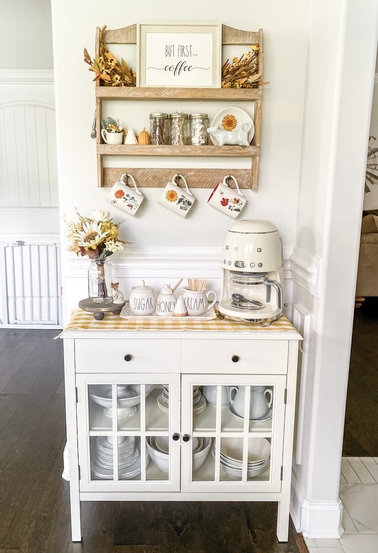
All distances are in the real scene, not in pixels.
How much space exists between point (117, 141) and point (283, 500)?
5.02ft

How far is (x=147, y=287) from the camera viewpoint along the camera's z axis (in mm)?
1720

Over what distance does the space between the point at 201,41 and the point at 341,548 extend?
2007mm

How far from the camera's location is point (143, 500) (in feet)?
5.22

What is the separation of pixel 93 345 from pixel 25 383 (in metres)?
1.66

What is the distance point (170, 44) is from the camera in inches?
66.5

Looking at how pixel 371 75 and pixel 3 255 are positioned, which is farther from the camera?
pixel 3 255

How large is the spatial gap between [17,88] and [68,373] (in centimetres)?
299

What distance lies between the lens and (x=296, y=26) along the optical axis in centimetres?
171

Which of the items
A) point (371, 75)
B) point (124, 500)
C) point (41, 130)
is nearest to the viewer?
point (371, 75)

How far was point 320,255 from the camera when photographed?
1558 millimetres

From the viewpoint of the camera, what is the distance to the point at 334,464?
164 centimetres

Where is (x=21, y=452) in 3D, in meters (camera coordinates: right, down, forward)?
(-0.84, 0.89, 2.16)

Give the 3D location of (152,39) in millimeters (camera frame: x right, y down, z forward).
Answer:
(-144, -933, 1688)

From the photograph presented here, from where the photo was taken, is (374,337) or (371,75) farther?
(374,337)

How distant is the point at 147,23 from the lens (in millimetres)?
1670

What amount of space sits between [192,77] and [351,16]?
1.99ft

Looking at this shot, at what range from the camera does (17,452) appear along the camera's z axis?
2.16m

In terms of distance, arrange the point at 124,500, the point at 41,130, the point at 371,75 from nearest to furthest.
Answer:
the point at 371,75, the point at 124,500, the point at 41,130

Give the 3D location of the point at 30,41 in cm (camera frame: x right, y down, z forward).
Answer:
(-130, -192, 352)

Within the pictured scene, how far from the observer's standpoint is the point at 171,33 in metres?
1.69

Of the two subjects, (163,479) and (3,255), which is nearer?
(163,479)

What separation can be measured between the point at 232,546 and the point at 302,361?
2.41ft
